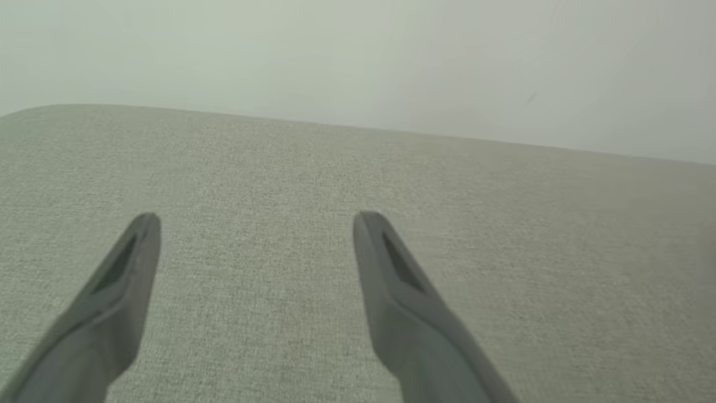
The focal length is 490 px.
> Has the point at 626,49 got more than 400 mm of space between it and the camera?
Yes
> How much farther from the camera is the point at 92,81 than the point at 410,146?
142 mm
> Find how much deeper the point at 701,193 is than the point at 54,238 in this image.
182 mm
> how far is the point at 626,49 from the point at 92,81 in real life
640 mm
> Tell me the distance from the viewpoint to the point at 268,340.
219 mm
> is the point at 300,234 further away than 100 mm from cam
Yes
